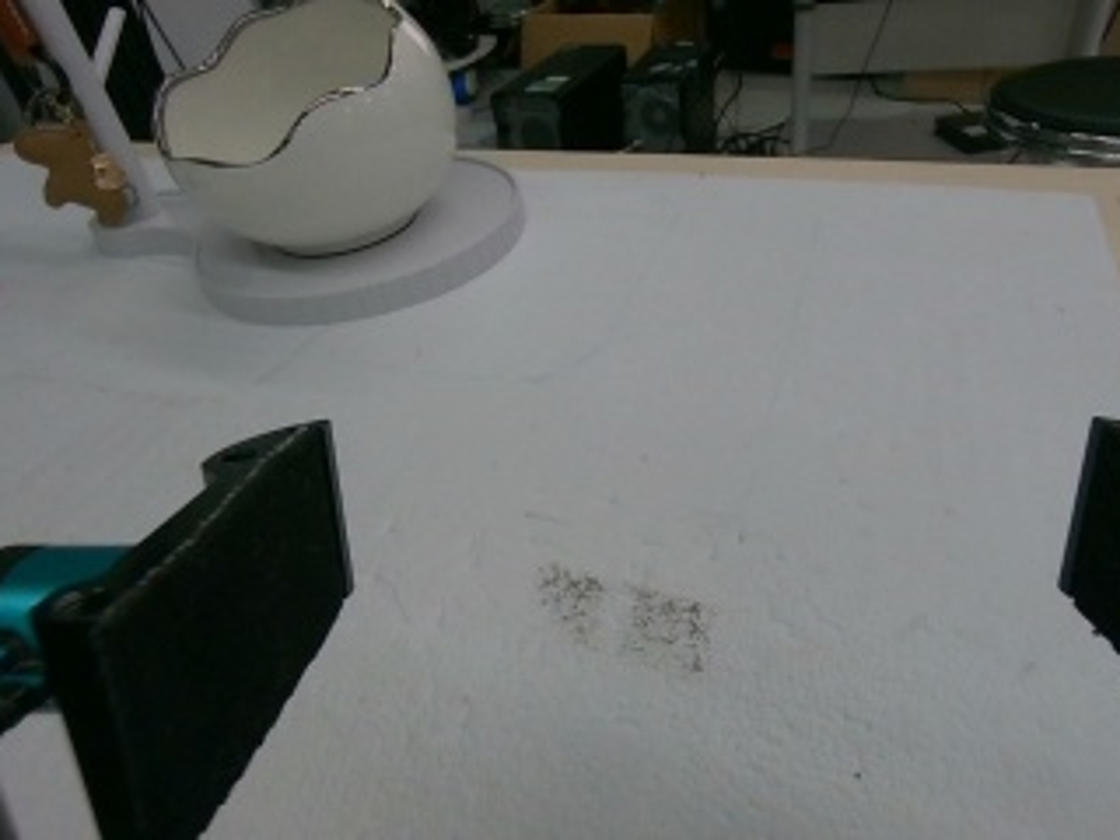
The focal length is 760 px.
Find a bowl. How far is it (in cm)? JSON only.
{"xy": [309, 120], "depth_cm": 30.2}
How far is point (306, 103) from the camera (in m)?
0.390
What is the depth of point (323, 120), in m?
0.305
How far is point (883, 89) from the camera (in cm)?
230.3
